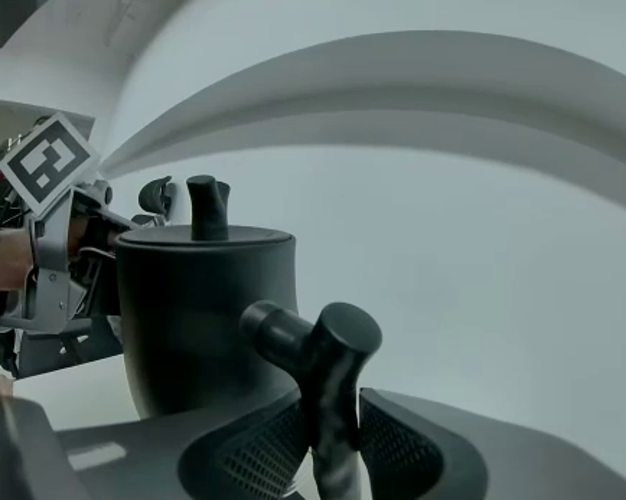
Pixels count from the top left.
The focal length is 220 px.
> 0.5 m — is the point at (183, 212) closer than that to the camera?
No
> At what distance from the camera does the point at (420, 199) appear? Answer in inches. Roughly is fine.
About 16 in.
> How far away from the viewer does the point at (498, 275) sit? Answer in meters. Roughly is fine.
I'd estimate 0.31 m.
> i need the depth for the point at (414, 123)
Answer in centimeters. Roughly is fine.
Close to 41 cm.
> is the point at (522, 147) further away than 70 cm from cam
No
